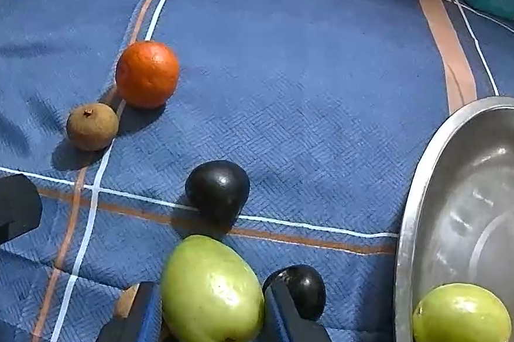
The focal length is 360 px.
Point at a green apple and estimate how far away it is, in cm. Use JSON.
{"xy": [212, 296], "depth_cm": 11.7}
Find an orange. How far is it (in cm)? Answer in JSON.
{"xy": [147, 66], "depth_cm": 16.5}
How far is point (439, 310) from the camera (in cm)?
11.8
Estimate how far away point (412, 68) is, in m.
0.190
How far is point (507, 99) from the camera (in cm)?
14.9
